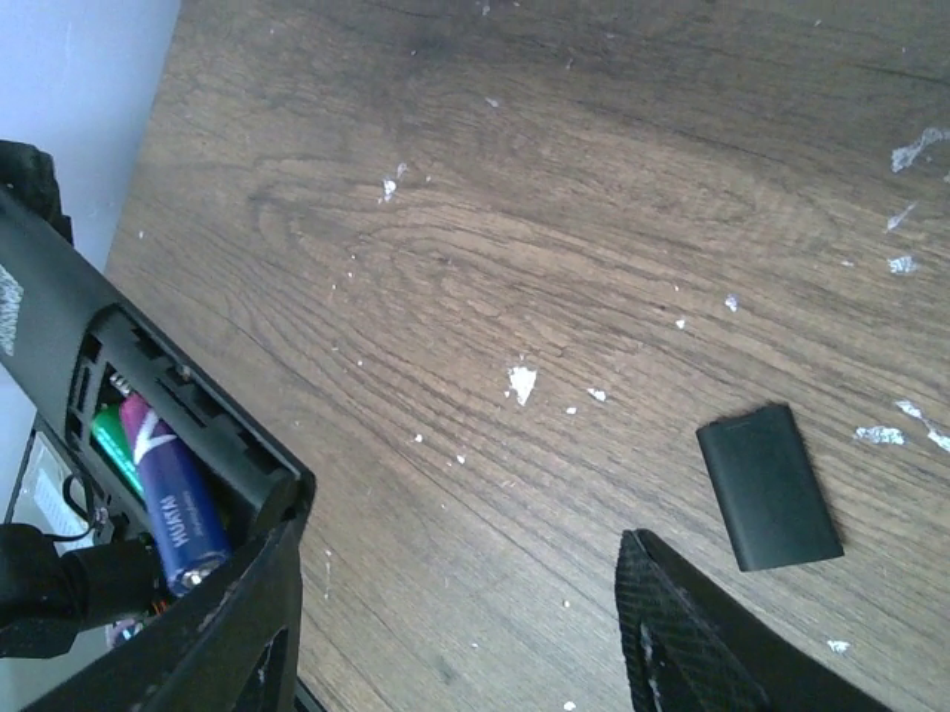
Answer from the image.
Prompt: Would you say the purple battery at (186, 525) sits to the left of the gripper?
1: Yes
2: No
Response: 1: Yes

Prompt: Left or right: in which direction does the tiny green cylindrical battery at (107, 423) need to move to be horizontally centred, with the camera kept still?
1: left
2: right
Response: 2: right

